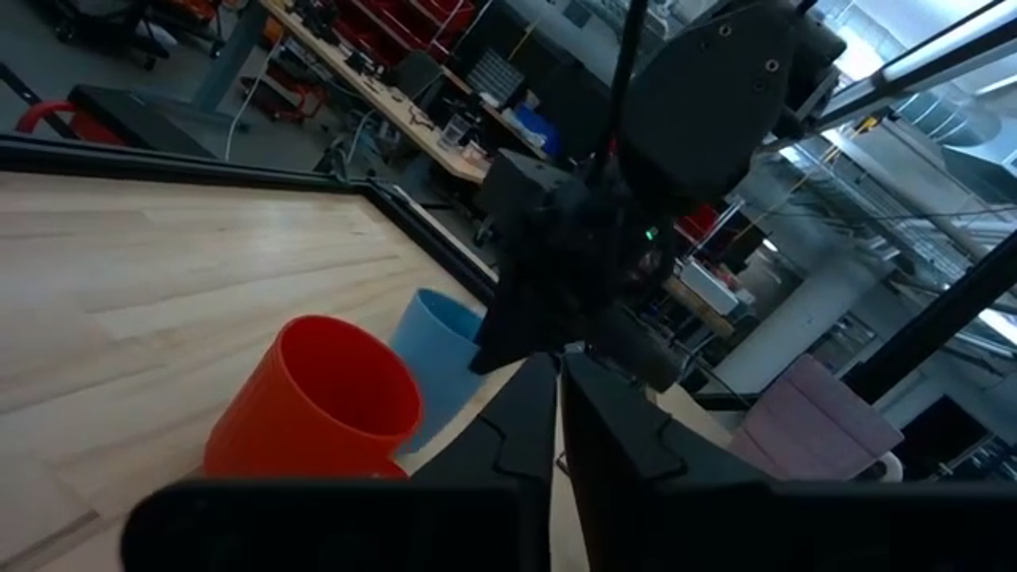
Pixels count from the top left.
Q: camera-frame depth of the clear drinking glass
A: It's about 230.6 cm away.
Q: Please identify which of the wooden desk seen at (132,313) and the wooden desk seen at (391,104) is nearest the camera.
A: That's the wooden desk seen at (132,313).
